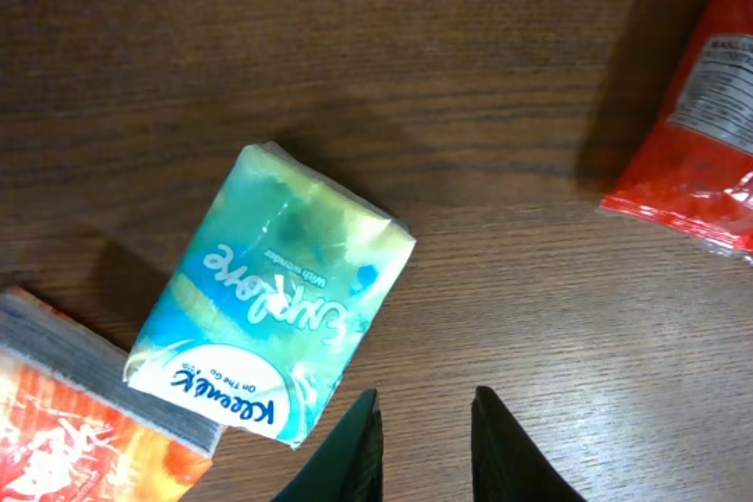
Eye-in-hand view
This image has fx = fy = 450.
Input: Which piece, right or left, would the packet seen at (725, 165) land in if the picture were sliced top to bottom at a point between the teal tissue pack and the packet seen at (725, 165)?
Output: right
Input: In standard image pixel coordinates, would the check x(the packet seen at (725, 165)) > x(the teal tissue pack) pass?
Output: yes
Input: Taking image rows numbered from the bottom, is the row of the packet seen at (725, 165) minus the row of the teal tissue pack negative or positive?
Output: positive
